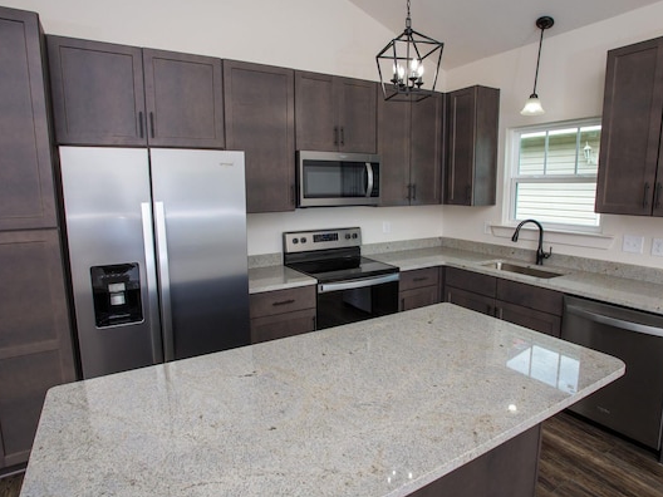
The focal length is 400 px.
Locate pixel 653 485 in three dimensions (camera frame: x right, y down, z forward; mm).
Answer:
(1670, 1227, 2100)

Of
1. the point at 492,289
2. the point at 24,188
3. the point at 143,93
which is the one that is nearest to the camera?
the point at 24,188

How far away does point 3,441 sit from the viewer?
6.87 ft

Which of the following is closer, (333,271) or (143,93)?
(143,93)

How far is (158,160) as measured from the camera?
2.16 meters

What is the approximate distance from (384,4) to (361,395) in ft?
10.4

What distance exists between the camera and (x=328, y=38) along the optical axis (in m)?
3.31

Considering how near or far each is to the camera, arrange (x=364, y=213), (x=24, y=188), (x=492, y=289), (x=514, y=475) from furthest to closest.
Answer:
(x=364, y=213) > (x=492, y=289) > (x=24, y=188) > (x=514, y=475)

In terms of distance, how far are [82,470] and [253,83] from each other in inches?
94.3

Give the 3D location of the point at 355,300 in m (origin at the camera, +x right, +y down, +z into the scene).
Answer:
(0.18, 0.39, 3.02)

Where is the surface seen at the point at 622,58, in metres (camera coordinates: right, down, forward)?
(1.76, -1.15, 2.43)

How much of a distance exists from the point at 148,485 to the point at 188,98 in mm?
2214

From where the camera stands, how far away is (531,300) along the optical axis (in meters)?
2.79

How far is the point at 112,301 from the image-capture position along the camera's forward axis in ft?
7.24

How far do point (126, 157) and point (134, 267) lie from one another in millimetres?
588

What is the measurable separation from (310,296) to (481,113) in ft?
6.94

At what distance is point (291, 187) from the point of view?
292cm

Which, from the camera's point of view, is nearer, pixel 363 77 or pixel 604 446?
pixel 604 446

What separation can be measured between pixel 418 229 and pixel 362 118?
1.38 meters

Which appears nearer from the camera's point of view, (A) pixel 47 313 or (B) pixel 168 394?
(B) pixel 168 394

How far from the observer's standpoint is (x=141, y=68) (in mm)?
2314

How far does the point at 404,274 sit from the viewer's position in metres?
3.24

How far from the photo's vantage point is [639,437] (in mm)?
2337
